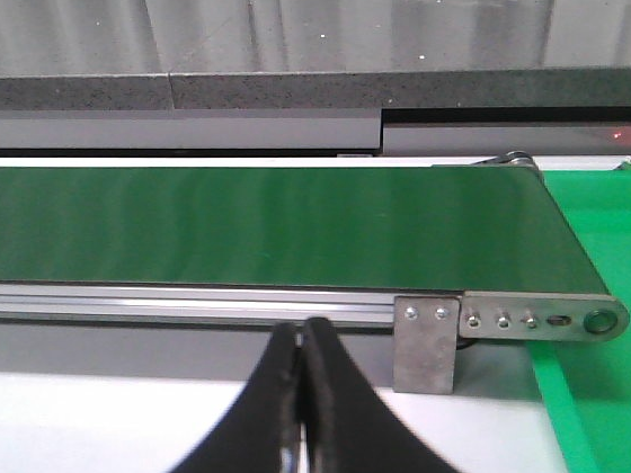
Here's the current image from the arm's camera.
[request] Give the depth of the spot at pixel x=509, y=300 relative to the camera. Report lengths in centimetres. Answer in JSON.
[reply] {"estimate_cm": 29}
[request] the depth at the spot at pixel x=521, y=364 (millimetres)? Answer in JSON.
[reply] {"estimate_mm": 344}
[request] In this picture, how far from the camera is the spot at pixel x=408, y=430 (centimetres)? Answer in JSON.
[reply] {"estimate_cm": 8}
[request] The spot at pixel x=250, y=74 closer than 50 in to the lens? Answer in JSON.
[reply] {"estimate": true}
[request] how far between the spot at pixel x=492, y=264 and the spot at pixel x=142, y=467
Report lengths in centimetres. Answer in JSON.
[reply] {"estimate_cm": 22}
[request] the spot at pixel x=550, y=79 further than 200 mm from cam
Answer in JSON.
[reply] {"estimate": true}
